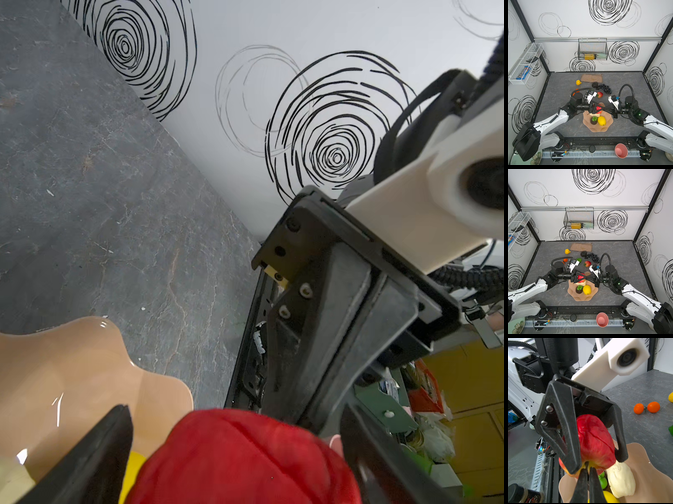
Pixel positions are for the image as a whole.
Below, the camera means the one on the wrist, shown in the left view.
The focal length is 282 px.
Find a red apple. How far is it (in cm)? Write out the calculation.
Position in the image: (243, 458)
Opposite edges: (151, 456), (343, 456)
Size in the image = 343 − 151 = 192 px
True size ≈ 5.3 cm
Depth = focal length × true size / size in the image = 282 × 5.3 / 192 = 7.8 cm
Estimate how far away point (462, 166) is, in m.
0.087
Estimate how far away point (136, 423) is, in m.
0.250
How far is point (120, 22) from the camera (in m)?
0.582
